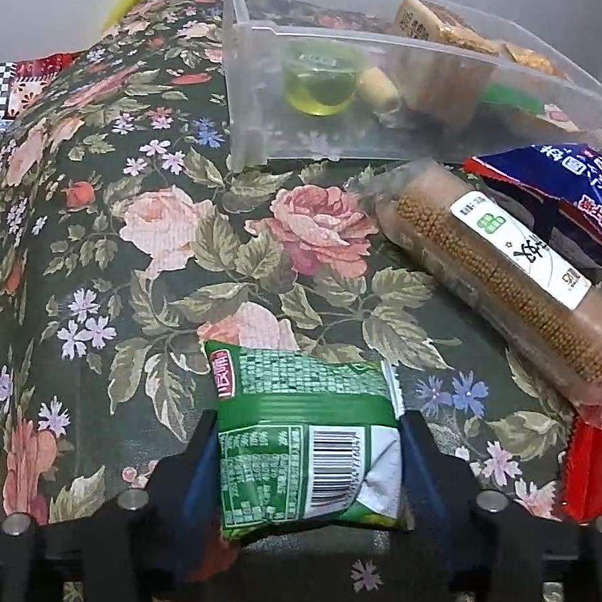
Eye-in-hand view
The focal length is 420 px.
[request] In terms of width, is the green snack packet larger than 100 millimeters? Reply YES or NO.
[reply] NO
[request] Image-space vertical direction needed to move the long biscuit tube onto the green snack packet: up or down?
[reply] down
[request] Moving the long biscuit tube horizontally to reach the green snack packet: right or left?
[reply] left
